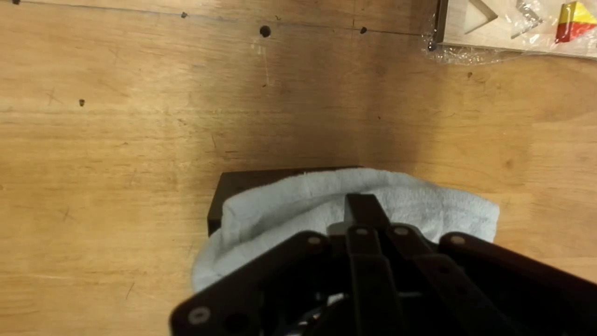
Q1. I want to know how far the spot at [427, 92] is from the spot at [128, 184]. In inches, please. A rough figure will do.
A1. 12 in

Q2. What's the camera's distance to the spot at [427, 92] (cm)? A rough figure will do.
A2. Depth: 34 cm.

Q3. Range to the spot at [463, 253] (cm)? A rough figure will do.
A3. 11 cm from the camera.

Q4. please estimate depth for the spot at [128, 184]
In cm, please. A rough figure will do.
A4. About 31 cm from the camera.

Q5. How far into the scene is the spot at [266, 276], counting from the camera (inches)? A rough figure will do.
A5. I'd say 4 in.

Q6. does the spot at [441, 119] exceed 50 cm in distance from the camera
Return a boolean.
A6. False

